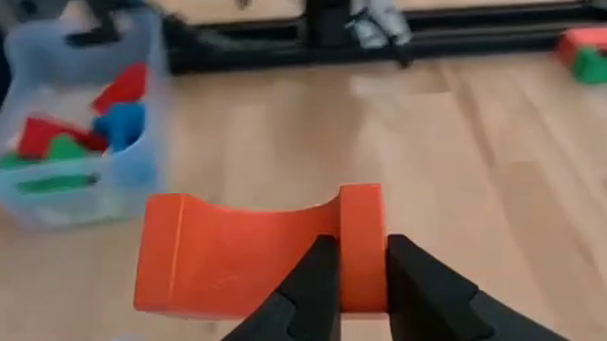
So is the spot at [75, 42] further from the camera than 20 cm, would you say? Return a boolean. True
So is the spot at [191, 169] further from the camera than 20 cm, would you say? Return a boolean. True
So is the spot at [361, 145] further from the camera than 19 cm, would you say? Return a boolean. True
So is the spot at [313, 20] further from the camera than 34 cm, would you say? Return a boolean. True
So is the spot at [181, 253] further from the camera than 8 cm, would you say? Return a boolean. True
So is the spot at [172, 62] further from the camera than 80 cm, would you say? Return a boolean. False
